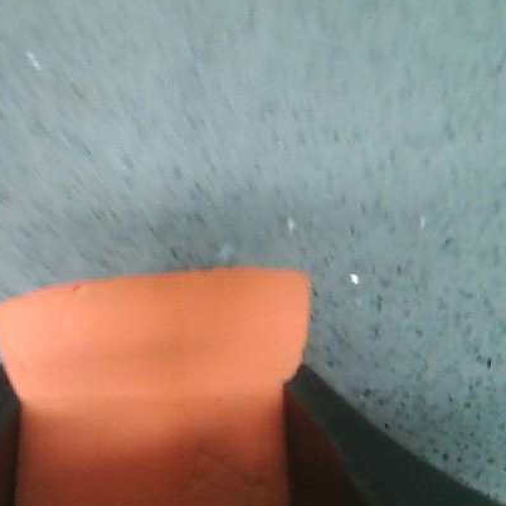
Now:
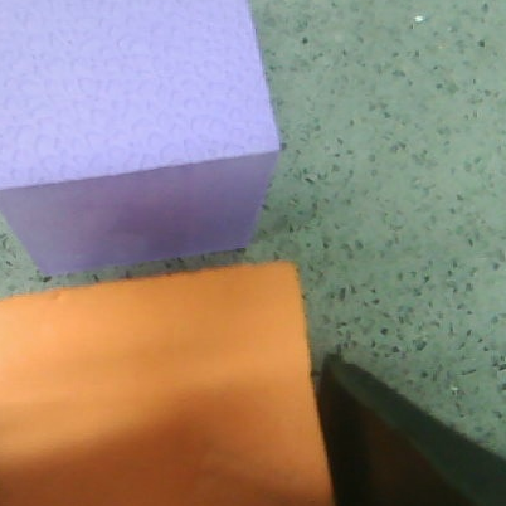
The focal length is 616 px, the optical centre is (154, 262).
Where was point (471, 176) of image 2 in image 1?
[38, 214]
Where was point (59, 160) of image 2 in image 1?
out of view
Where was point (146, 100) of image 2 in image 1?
out of view
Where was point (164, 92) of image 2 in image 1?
out of view
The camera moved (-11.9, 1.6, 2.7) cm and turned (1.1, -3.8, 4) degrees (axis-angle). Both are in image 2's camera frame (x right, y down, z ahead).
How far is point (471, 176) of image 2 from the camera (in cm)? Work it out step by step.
Same point in image 1: (38, 214)
Lens distortion: small
With the camera's turn undone = (38, 214) rotated by (-1.1, 3.8, -4) degrees = (77, 233)
Parallax in x = 77 - 471 = -394 px
Pixels from centre = 77 - 154 = -77 px
Depth = (focal length · move right - pixels from centre · move ahead) / parallax = (616 · (-11.9) - (-77) · 2.7) / (-394) = (-7330.4 - (-207.9)) / (-394) = -7122.5 / (-394) = 18.1 cm
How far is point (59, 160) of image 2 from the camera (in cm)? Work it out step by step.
Same point in image 1: out of view, so can't triangulate
Depth ≈ 12.3 cm
